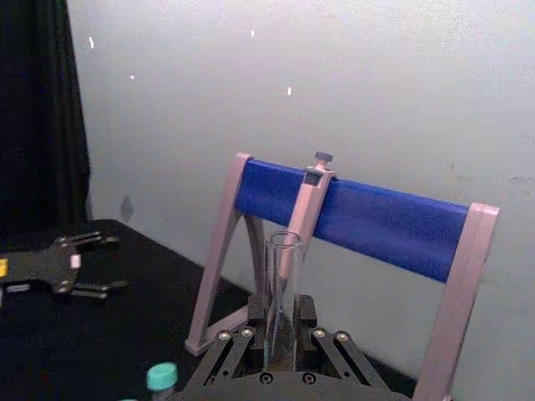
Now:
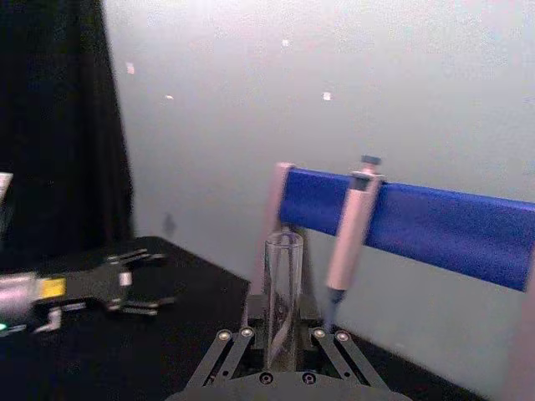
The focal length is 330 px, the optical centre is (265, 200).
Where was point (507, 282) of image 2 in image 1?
[434, 275]
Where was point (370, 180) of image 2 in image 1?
[322, 175]
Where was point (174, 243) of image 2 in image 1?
[129, 227]
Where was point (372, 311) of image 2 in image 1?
[321, 299]
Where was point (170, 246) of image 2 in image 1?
[124, 230]
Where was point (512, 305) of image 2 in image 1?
[441, 295]
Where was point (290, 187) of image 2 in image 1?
[247, 178]
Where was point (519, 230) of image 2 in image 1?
[446, 229]
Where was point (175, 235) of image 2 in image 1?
[131, 218]
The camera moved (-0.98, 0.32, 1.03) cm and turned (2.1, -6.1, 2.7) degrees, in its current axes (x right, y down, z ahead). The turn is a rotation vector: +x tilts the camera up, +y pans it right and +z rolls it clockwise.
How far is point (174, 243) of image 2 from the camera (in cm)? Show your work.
Match in image 1: (129, 227)
Lens distortion: small
With the camera's turn undone = (129, 227) rotated by (-2.1, 6.1, -2.7) degrees = (170, 243)
Disparity in x = 170 - 174 = -4 px, too small to triangulate
Estimated depth: about 89.2 cm
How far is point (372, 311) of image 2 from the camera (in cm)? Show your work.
Match in image 1: (321, 299)
Lens distortion: small
With the camera's turn undone = (321, 299) rotated by (-2.1, 6.1, -2.7) degrees = (364, 311)
Disparity in x = 364 - 372 = -8 px, too small to triangulate
Estimated depth: about 50.0 cm
